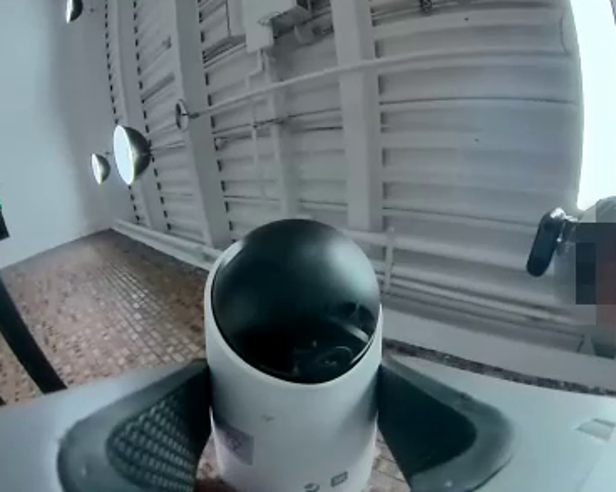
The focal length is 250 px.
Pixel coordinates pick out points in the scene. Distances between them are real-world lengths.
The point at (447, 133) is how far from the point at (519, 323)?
1.44 m.
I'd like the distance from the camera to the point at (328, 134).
1.87 m.
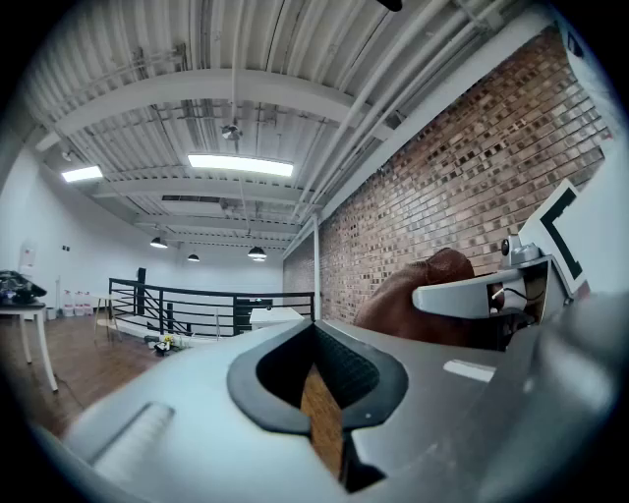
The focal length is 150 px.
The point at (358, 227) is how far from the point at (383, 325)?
1.81 m.
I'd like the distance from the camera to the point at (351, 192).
2.03 m.
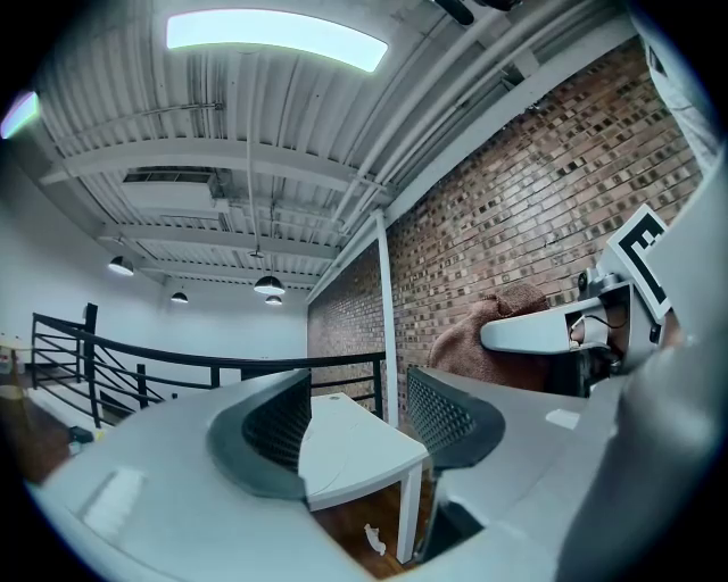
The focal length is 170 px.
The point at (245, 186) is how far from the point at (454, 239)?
2.49 m.
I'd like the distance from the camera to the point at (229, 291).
4.90 m.
